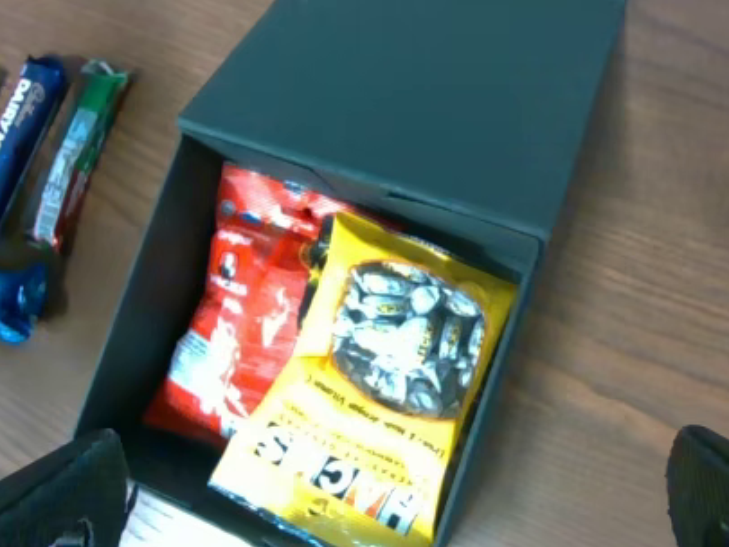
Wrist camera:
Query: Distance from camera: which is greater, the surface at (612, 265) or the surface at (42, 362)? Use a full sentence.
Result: When the surface at (612, 265) and the surface at (42, 362) are compared by camera distance, the farther is the surface at (42, 362).
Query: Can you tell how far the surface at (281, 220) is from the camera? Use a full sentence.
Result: The distance from the camera to the surface at (281, 220) comes out to 0.351 meters.
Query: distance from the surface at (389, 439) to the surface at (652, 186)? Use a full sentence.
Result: The 3D distance between the surface at (389, 439) and the surface at (652, 186) comes to 0.204 meters.
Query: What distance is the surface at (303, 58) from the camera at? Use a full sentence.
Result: In this image, the depth of the surface at (303, 58) is roughly 0.326 meters.
